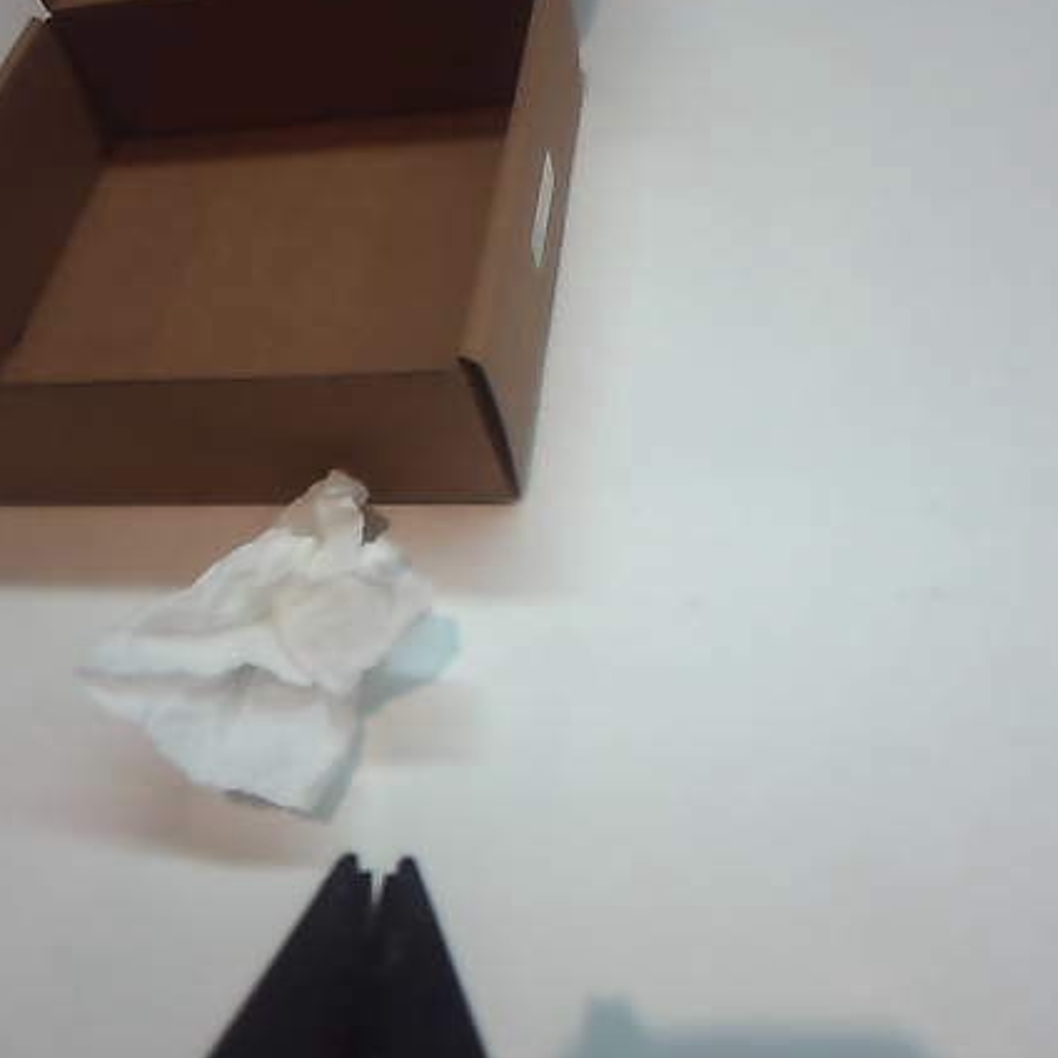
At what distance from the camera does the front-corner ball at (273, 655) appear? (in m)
Approximately 0.290 m
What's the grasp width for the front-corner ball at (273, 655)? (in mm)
Approximately 74 mm
